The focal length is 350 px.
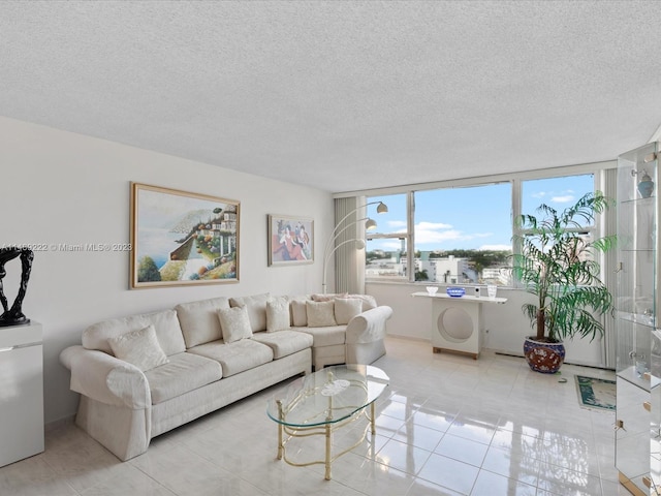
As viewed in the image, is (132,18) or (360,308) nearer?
(132,18)

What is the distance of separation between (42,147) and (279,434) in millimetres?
2908

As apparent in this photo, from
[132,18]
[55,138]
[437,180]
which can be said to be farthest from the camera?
[437,180]

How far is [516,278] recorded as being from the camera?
4.67 metres

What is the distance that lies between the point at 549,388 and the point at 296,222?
148 inches

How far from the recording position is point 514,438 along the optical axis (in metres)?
2.61

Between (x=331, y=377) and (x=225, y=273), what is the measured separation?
6.52 ft

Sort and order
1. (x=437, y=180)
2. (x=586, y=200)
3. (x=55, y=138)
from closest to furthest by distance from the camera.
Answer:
(x=55, y=138) → (x=586, y=200) → (x=437, y=180)

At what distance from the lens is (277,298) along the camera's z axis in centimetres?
446

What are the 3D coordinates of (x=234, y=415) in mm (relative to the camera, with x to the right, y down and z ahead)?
(-827, 1452, 3004)

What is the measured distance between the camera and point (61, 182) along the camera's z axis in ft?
9.50

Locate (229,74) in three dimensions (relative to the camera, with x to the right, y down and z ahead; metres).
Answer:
(-0.58, -1.00, 2.01)

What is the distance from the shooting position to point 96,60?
6.10 ft

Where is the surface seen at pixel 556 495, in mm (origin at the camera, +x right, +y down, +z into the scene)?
(1304, 1429, 2006)

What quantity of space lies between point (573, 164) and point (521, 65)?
2.97m

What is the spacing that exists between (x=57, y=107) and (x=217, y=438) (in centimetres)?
268

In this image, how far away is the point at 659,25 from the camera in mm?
1580

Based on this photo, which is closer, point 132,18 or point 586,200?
point 132,18

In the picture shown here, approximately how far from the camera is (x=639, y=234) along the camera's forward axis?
2.17 m

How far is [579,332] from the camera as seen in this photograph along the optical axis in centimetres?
423

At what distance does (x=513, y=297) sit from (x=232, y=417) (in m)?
3.80

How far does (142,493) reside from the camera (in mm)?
2033
